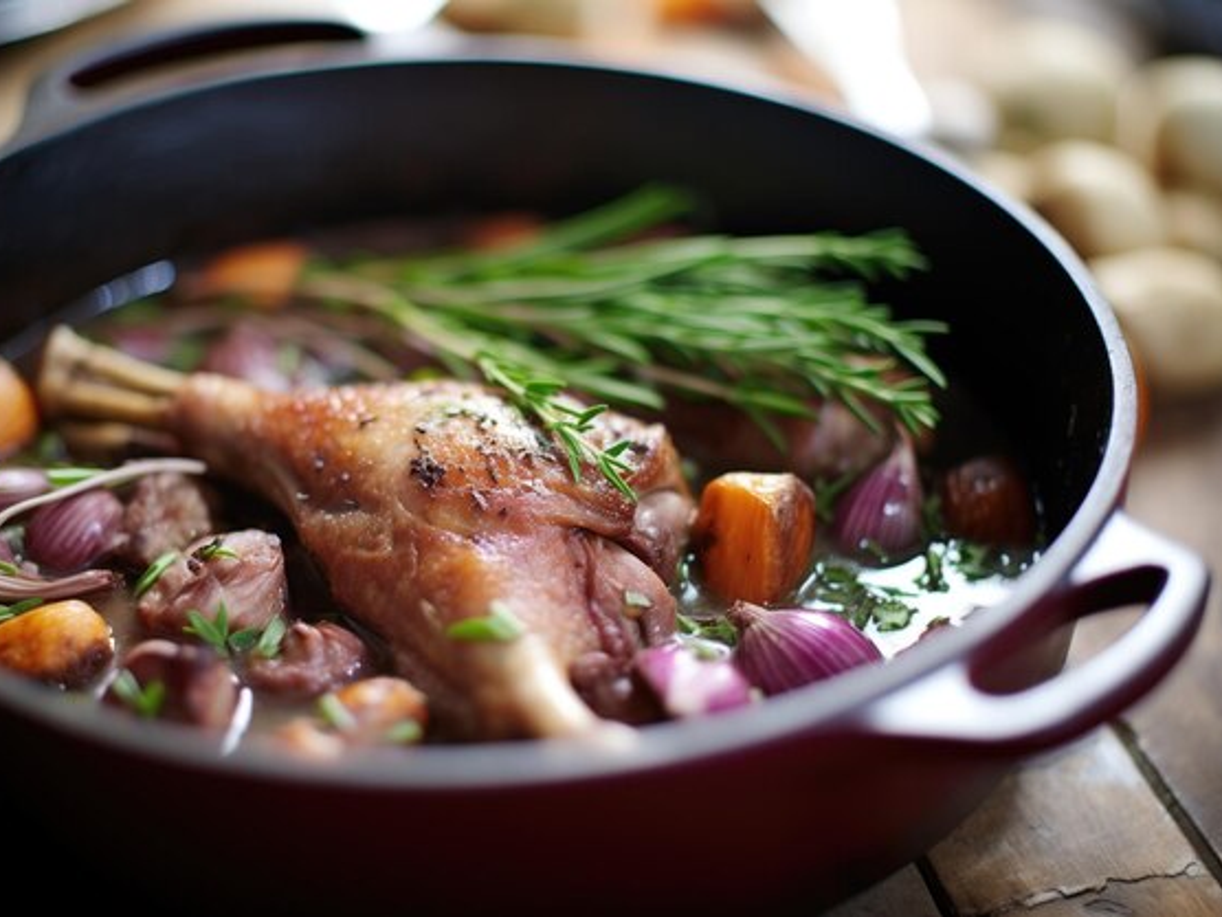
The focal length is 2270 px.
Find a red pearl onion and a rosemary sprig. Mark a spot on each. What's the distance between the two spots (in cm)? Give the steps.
Red pearl onion: pixel (796, 647), depth ≈ 51.7 cm
Rosemary sprig: pixel (656, 319), depth ≈ 61.9 cm
Gap in the image plane ≈ 8.5 cm
Depth gap = 61.9 − 51.7 = 10.2 cm
Distance = √(gap in the image plane² + depth gap²) = √(8.5² + 10.2²) = 13.3 cm
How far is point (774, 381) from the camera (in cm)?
60.2
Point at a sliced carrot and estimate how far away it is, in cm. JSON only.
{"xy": [51, 643], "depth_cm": 52.5}
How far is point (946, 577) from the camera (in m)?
0.574
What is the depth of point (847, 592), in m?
0.566
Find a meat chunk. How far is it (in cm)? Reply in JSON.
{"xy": [436, 522], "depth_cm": 52.8}
